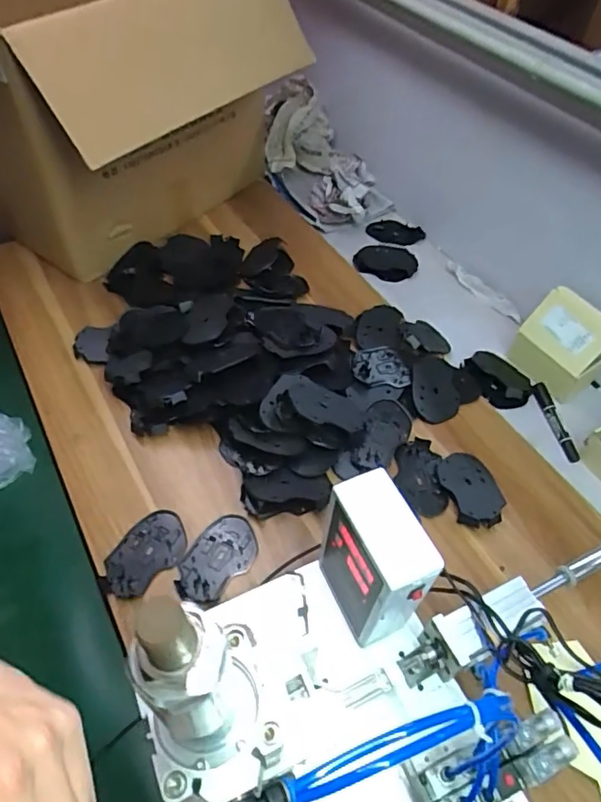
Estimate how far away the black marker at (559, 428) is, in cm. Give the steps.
Edges: (535, 383), (576, 462)
Real size across the view ~ 13.8 cm
Size in the image = sqrt((576 - 535)**2 + (462 - 383)**2) = 89 px
Focal length ~ 540 px
Depth = focal length * real size / size in the image = 540 * 13.8 / 89 = 83.7 cm
